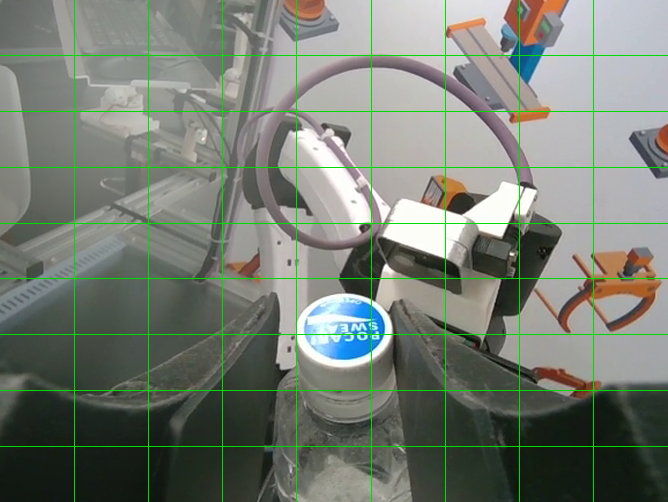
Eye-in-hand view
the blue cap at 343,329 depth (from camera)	13.1cm
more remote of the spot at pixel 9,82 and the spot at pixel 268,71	The spot at pixel 9,82
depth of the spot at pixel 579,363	79.7cm
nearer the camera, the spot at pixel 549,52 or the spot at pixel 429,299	The spot at pixel 429,299
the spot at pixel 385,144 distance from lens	74.5cm
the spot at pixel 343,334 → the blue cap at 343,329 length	0.2cm
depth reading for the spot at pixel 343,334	13.0cm
